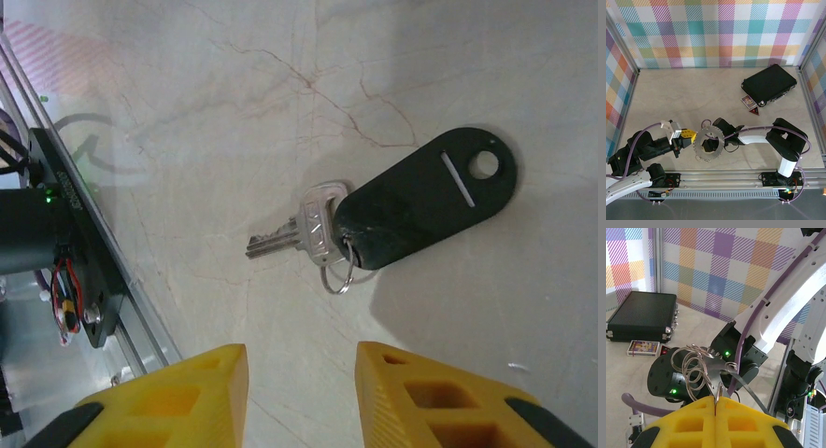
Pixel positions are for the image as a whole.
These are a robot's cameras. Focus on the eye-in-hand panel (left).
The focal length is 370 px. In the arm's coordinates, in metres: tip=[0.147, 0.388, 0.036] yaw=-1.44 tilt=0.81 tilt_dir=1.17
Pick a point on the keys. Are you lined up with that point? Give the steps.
Keys: pixel (303, 228)
Where the gripper would land if it went straight down: (356, 334)
Error right in the picture ≈ -0.020 m
Error up in the picture ≈ 0.032 m
Picture right, in the arm's axes = (cos(yaw), sin(yaw)) = (cos(-1.44), sin(-1.44)) = (0.130, -0.991)
Picture up, in the arm's axes = (-sin(yaw), cos(yaw)) = (0.991, 0.130)
Move = error right · picture right + error up · picture up = -0.020 · (0.130, -0.991) + 0.032 · (0.991, 0.130) = (0.029, 0.024) m
Target = tip + move = (0.147, 0.388) + (0.029, 0.024) = (0.176, 0.412) m
Distance to move = √(0.029² + 0.024²) = 0.038 m
Lined up (within 0.02 m)? 0.038 ≥ 0.02, so no
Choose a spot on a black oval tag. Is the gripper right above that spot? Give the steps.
Black oval tag: pixel (425, 200)
Where the gripper would land if it went straight down: (356, 334)
Error right in the picture ≈ 0.024 m
Error up in the picture ≈ 0.041 m
Picture right, in the arm's axes = (cos(yaw), sin(yaw)) = (cos(-1.44), sin(-1.44)) = (0.130, -0.991)
Picture up, in the arm's axes = (-sin(yaw), cos(yaw)) = (0.991, 0.130)
Move = error right · picture right + error up · picture up = 0.024 · (0.130, -0.991) + 0.041 · (0.991, 0.130) = (0.044, -0.018) m
Target = tip + move = (0.147, 0.388) + (0.044, -0.018) = (0.191, 0.370) m
Distance to move = √(0.044² + (-0.018)²) = 0.048 m
Lined up (within 0.02 m)? 0.048 ≥ 0.02, so no
